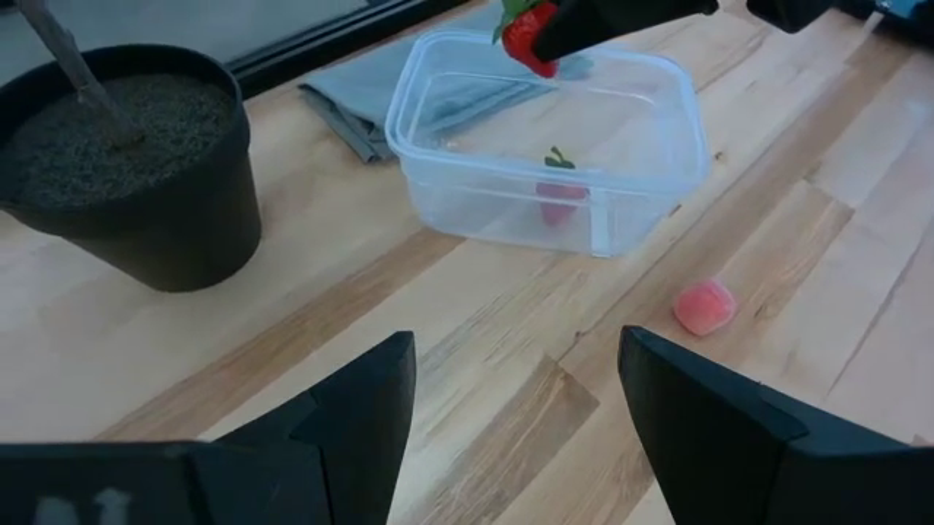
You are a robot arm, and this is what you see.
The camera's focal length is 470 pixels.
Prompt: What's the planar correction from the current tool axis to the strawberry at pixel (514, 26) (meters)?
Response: 0.010 m to the right / 0.088 m up

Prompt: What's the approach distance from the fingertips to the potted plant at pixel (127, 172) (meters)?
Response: about 0.133 m

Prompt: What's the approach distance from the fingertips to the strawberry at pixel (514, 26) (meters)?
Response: about 0.162 m

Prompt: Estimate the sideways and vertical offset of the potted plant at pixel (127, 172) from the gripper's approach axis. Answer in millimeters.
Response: 178 mm to the left / 21 mm up

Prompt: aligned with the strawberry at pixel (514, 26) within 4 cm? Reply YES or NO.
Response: NO

